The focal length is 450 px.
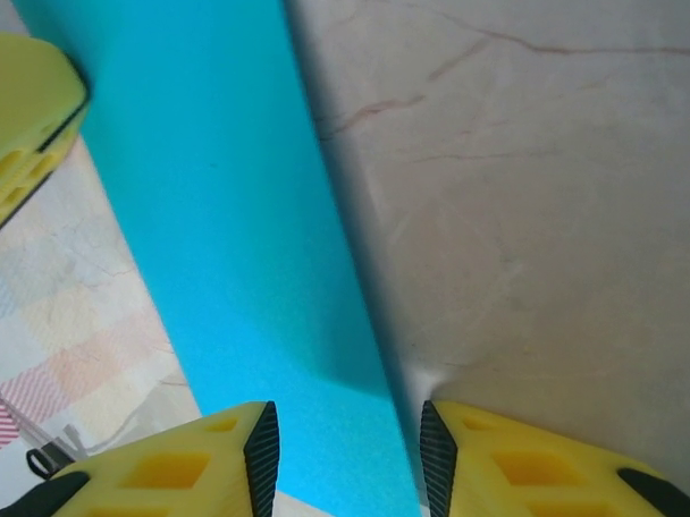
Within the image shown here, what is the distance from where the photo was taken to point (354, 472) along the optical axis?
12.1cm

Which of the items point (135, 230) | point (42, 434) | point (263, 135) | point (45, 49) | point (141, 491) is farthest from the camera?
point (42, 434)

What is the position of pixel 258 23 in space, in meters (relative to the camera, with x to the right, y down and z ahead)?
(-0.015, -0.041, 0.077)

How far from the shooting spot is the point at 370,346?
3.73 inches

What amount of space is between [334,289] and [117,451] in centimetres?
4.8

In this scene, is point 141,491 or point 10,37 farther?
point 10,37

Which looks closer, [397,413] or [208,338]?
[397,413]

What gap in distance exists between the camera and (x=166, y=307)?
151mm

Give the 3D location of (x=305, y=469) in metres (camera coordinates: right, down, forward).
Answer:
(-0.012, 0.066, 0.138)

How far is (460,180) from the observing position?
0.067m

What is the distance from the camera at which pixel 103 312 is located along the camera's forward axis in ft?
0.634

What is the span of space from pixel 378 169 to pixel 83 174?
11.7 cm

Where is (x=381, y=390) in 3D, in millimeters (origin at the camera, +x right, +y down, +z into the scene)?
(8, 29, 98)

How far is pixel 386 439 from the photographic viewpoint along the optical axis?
0.105m

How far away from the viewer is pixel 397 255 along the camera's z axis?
8.1 centimetres

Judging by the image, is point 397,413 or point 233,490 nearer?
point 233,490

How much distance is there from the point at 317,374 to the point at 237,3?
0.082m

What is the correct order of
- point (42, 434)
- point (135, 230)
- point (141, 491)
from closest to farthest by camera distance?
point (141, 491) < point (135, 230) < point (42, 434)

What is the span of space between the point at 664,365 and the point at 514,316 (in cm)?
2.0

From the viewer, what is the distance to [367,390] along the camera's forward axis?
0.102 m

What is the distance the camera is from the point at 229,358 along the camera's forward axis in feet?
0.452

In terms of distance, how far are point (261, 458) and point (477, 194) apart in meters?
0.059

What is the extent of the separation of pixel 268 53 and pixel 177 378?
136mm
